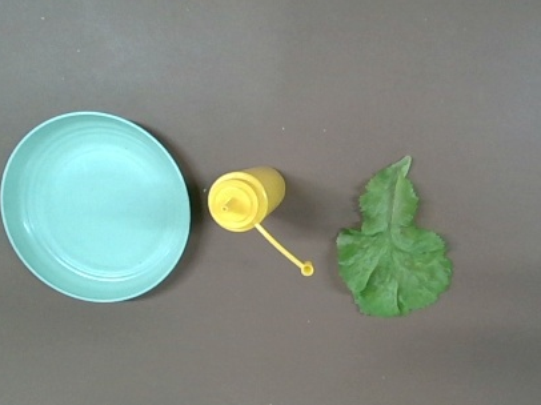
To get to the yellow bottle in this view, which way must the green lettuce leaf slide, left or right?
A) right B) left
B)
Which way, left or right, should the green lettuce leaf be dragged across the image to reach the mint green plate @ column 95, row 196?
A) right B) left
B)
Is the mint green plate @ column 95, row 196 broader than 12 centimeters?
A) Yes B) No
A)
